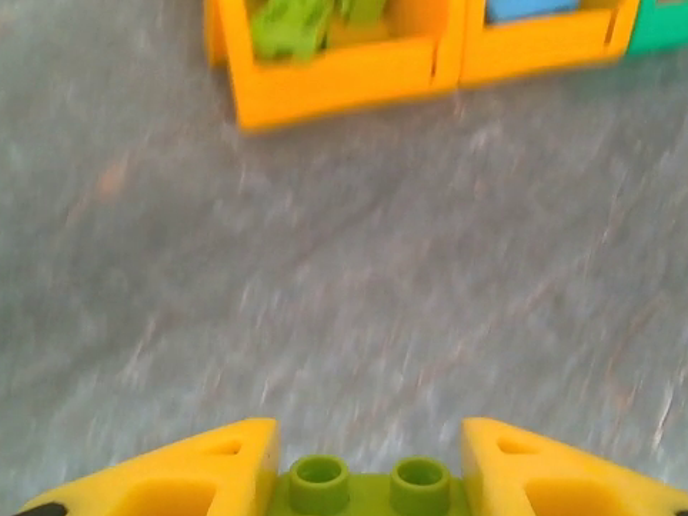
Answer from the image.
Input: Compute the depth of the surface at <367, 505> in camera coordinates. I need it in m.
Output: Approximately 0.081 metres.
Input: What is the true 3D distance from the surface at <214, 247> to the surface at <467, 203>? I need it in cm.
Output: Just about 13.9 centimetres.
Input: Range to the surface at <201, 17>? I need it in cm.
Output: Approximately 30.7 centimetres.
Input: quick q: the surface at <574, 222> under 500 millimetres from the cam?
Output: yes
